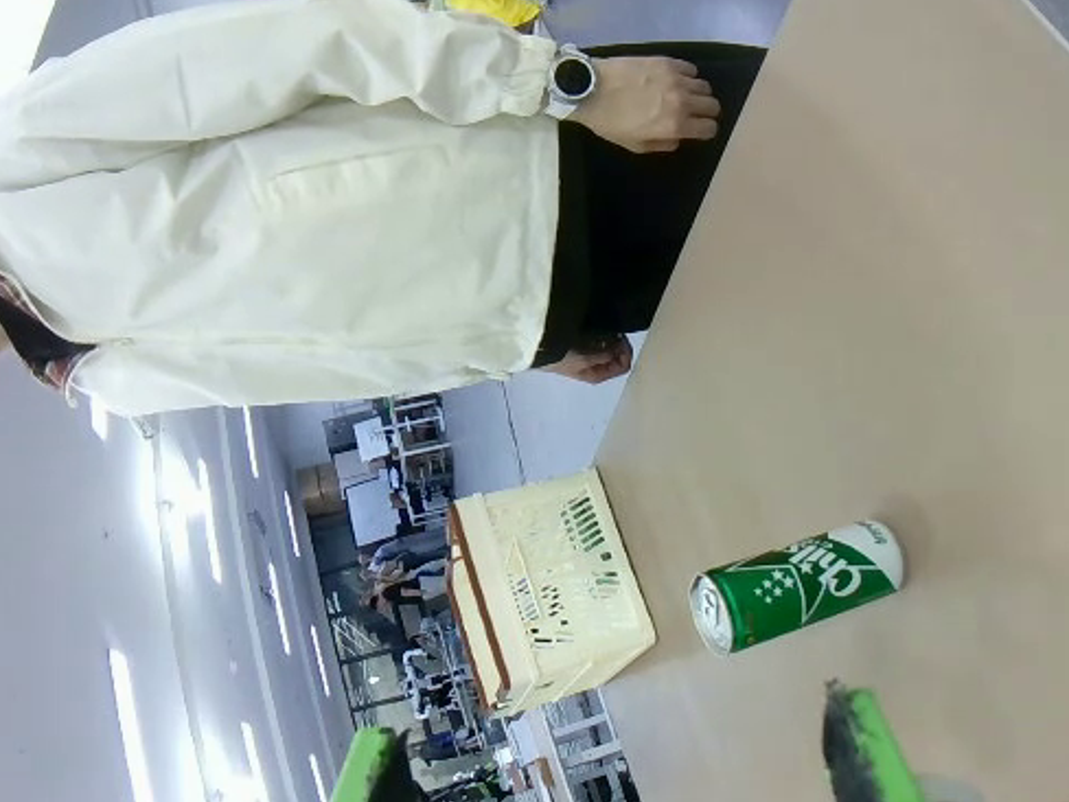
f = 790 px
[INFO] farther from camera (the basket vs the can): the basket
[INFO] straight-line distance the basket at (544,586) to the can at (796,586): 560 millimeters
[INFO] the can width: 50 millimeters
